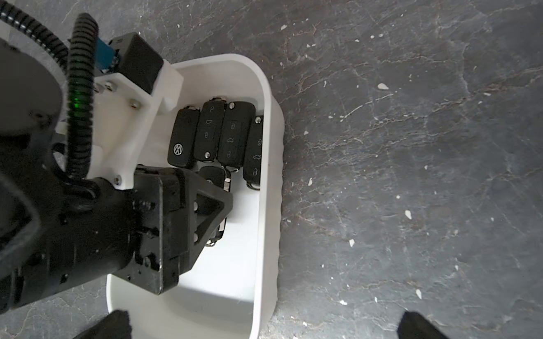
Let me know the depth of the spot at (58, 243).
0.132 meters

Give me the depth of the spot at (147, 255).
0.166 meters

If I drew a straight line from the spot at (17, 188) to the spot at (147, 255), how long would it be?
0.095 meters

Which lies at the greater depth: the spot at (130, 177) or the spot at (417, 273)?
The spot at (417, 273)

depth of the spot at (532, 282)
0.191 meters

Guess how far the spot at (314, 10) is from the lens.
0.281 meters

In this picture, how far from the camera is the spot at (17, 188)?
0.081 meters

